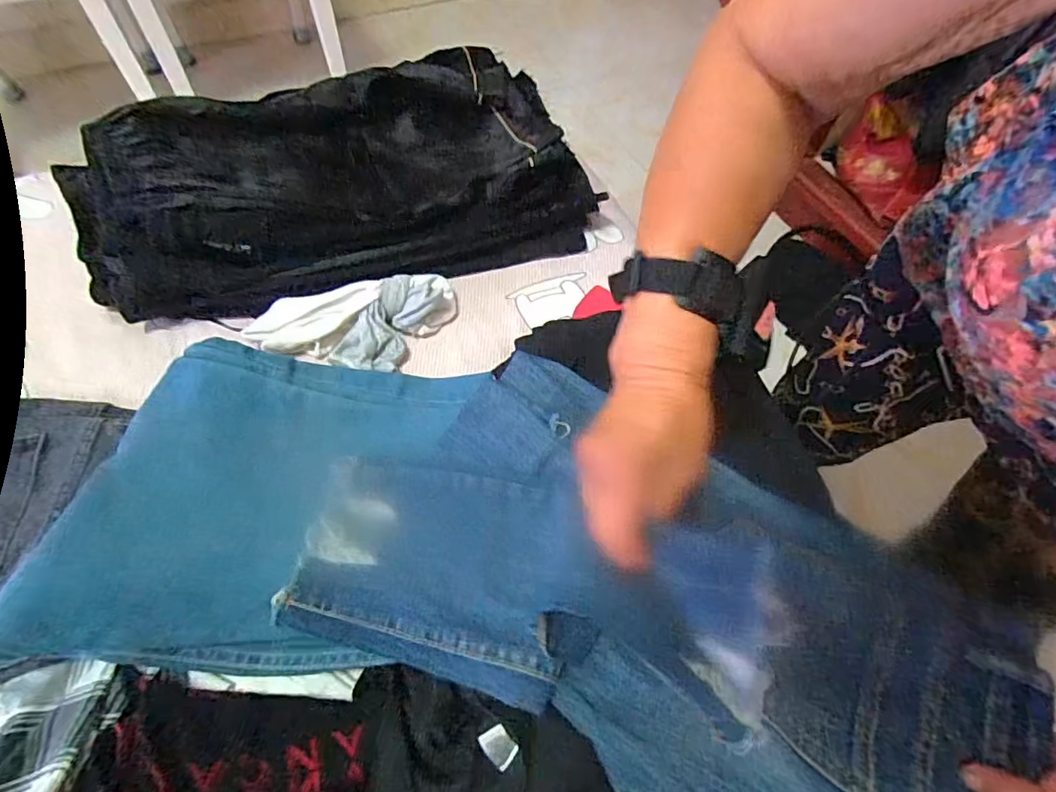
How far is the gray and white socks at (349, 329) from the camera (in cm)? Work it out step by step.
Endpoints: (240, 335), (457, 297)
Physical span ≈ 21.8 cm
Span in the image = √((457 − 240)² + (335 − 297)²) = 220 px
Focal length ≈ 530 px
Depth = focal length × physical span / span in the image = 530 × 21.8 / 220 = 52.5 cm
